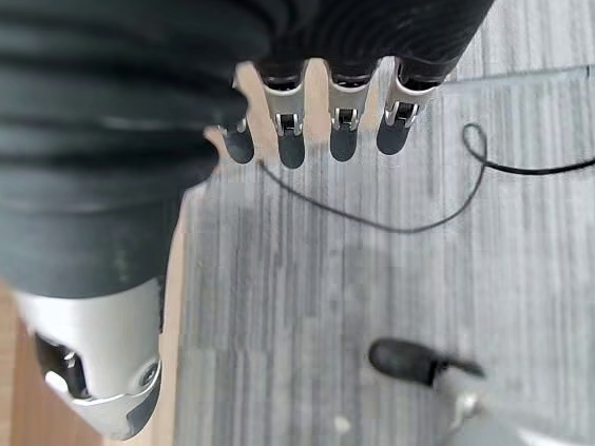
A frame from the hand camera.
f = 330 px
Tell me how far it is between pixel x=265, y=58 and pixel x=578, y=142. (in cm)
Approximately 72.2 centimetres.
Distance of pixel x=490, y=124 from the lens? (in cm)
Its depth is about 62.5 centimetres.
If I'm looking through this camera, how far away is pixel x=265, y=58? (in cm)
The camera is 7.5 centimetres from pixel x=265, y=58.
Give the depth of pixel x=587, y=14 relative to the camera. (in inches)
Around 24.8 inches.
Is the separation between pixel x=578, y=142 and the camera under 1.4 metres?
yes
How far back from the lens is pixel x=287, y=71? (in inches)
Roughly 3.7 inches from the viewpoint.
